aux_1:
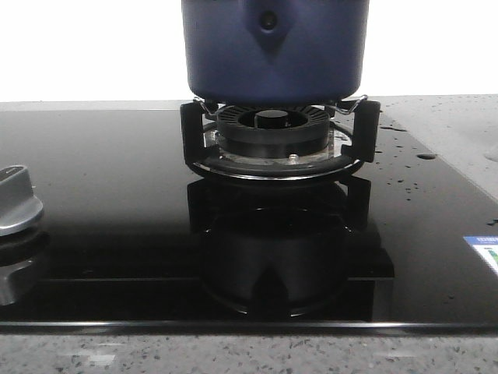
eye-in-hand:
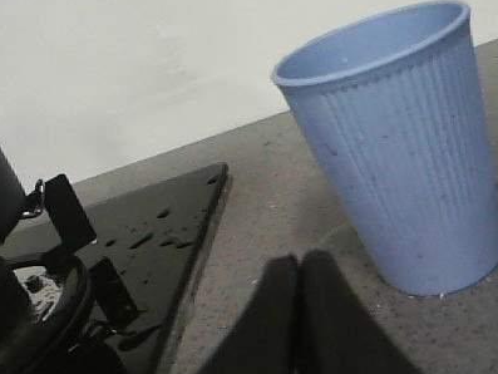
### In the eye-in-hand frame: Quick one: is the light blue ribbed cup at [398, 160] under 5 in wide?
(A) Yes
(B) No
A

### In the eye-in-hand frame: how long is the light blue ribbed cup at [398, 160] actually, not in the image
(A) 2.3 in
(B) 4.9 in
B

